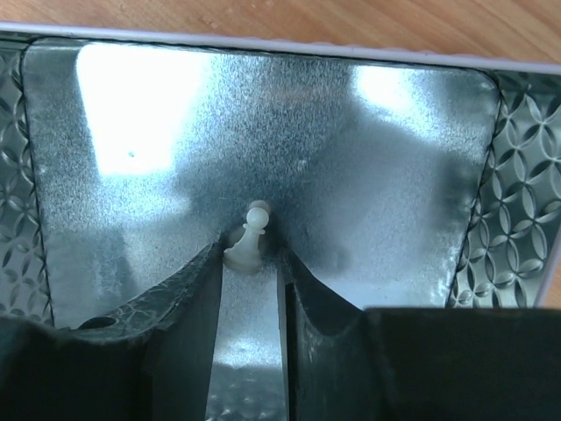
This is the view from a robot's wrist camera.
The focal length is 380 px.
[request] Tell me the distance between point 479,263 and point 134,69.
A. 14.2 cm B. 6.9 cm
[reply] A
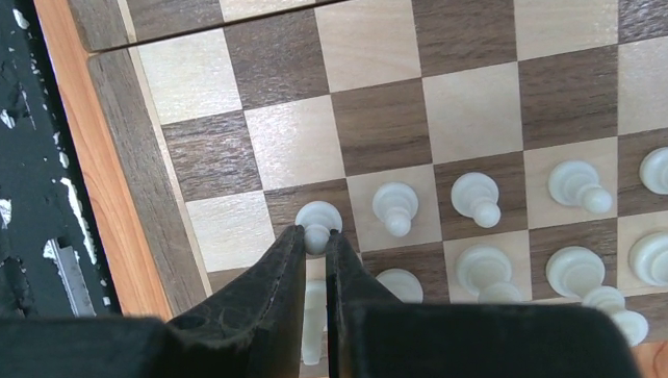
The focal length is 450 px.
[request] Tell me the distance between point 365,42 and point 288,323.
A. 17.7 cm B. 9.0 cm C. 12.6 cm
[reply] B
